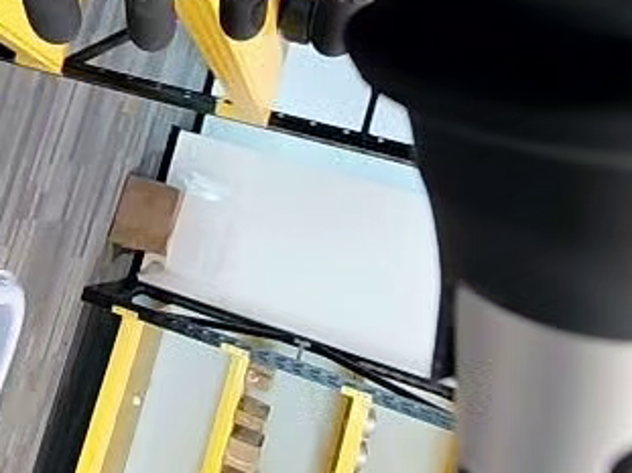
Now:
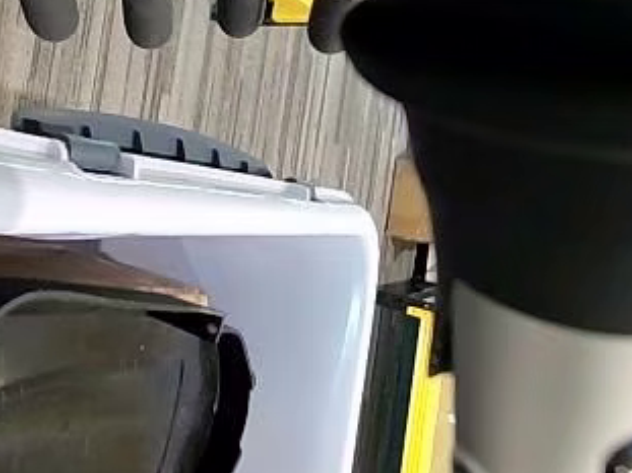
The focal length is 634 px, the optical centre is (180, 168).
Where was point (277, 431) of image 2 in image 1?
out of view
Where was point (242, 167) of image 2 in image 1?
out of view
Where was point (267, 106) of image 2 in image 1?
[4, 125]
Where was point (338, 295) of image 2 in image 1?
out of view
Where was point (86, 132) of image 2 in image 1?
out of view
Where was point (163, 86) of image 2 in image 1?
out of view
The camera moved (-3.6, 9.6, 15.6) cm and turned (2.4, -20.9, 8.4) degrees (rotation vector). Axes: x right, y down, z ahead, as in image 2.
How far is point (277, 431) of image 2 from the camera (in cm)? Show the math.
Match in image 1: out of view, so can't triangulate
Depth by eye ≈ 40.2 cm
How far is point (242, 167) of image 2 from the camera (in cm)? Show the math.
Match in image 1: out of view, so can't triangulate
Depth by eye ≈ 29.9 cm
